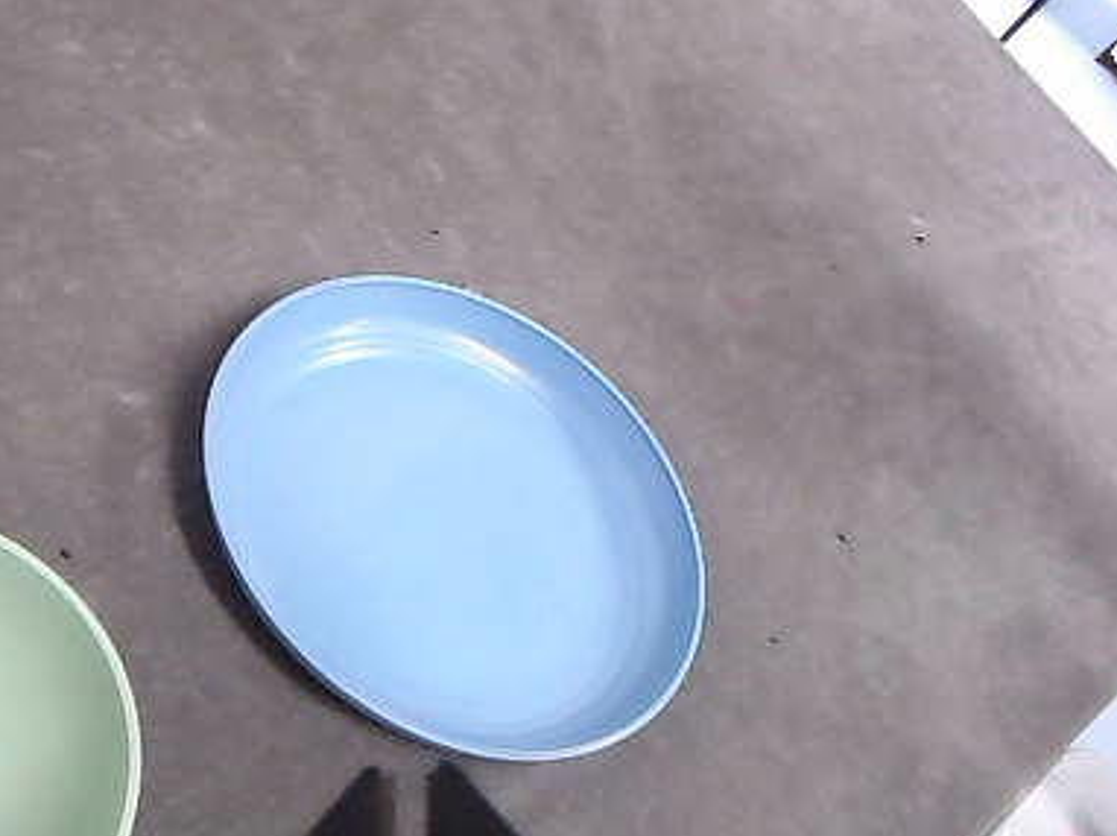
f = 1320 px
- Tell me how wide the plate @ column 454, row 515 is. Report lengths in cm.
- 19.7 cm
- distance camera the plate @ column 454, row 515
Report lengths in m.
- 0.492 m
